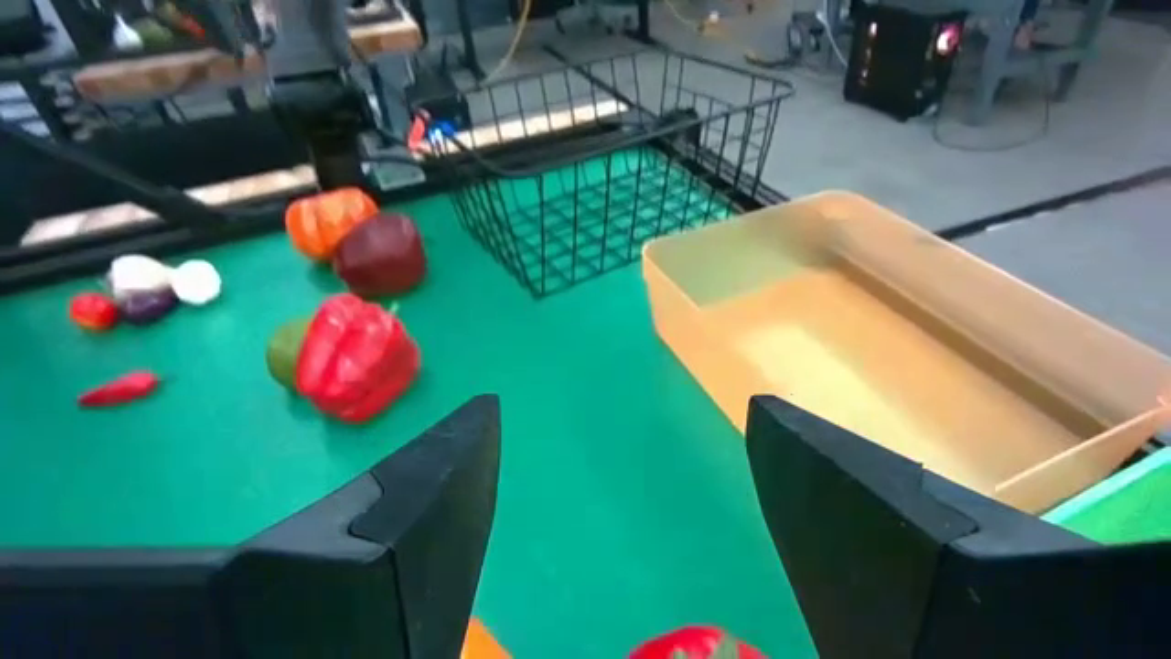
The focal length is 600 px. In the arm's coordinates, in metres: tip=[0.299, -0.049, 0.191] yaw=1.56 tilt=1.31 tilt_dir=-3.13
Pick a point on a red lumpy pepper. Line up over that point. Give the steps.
Red lumpy pepper: pixel (352, 357)
Spot straight below the gripper: below the picture
Error right in the picture ≈ -0.169 m
Error up in the picture ≈ 0.214 m
Picture right, in the arm's axes = (cos(yaw), sin(yaw)) = (cos(1.56), sin(1.56)) = (0.011, 1.000)
Picture up, in the arm's axes = (-sin(yaw), cos(yaw)) = (-1.000, 0.011)
Move = error right × picture right + error up × picture up = -0.169 × (0.011, 1.000) + 0.214 × (-1.000, 0.011) = (-0.216, -0.167) m
New position = tip + move = (0.299, -0.049) + (-0.216, -0.167) = (0.083, -0.216) m
Length of the move = √((-0.216)² + (-0.167)²) = 0.273 m
Lined up before moving (within 0.02 m)? 0.273 ≥ 0.02, so no
